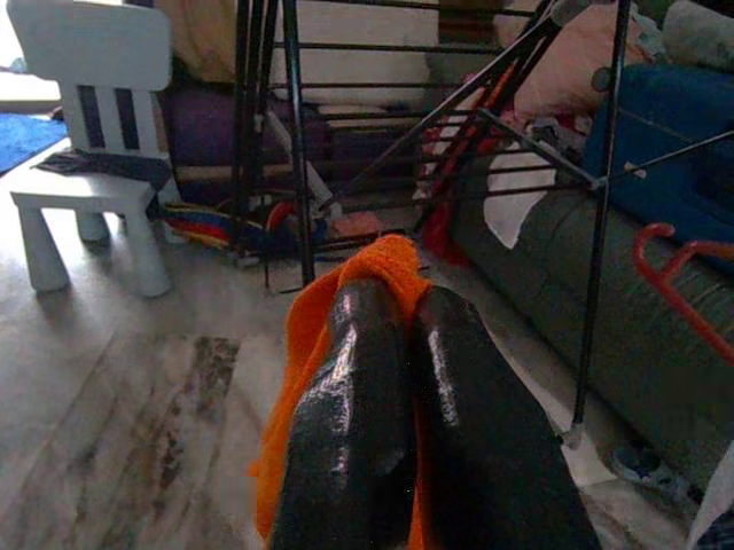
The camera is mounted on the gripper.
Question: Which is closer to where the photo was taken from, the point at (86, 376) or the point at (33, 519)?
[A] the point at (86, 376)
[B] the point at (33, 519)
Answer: B

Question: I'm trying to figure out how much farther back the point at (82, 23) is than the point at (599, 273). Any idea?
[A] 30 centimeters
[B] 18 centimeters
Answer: B

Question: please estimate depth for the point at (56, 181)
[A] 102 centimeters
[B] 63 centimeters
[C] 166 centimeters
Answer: A

